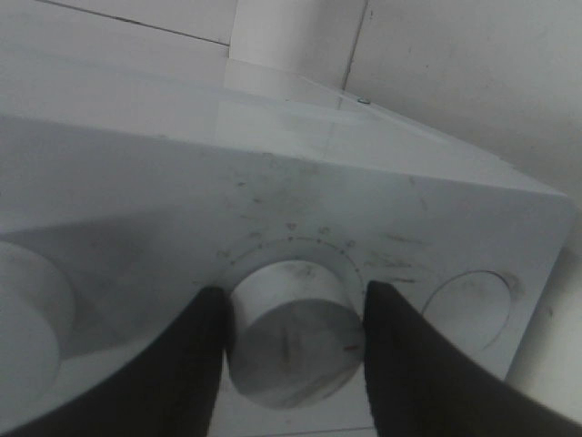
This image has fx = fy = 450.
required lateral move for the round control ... left
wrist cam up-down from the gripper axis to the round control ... up: 16 millimetres
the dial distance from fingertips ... 13 millimetres
